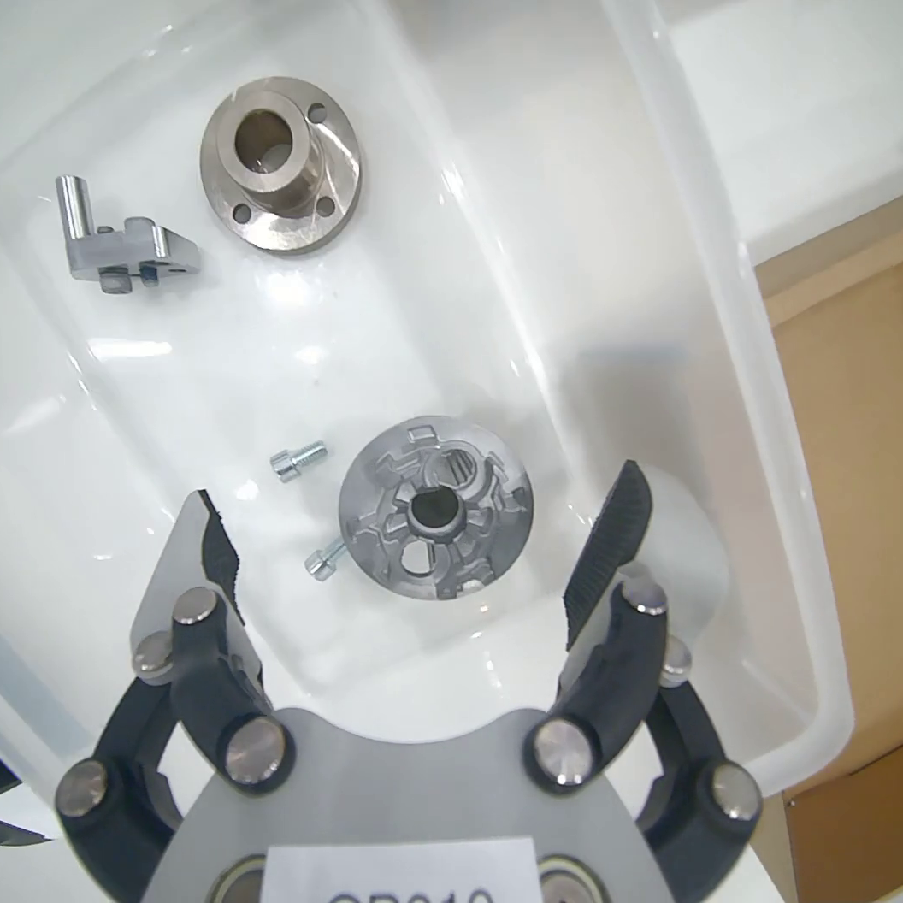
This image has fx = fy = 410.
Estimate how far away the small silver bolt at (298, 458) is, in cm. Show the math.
Actual size: about 2.5 cm
Endpoints: (274, 471), (325, 446)
Size in the image = sqrt((325 - 274)^2 + (471 - 446)^2) = 57 px
Depth = focal length * actual size / size in the image = 410 * 2.5 / 57 = 18.0 cm
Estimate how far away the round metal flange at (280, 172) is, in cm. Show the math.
Actual size: about 6.0 cm
Endpoints: (280, 77), (280, 251)
Size in the image = 251 - 77 = 174 px
Depth = focal length * actual size / size in the image = 410 * 6.0 / 174 = 14.1 cm
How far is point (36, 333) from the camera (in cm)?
16.1
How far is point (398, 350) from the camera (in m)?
0.17
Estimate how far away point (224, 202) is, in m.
0.14
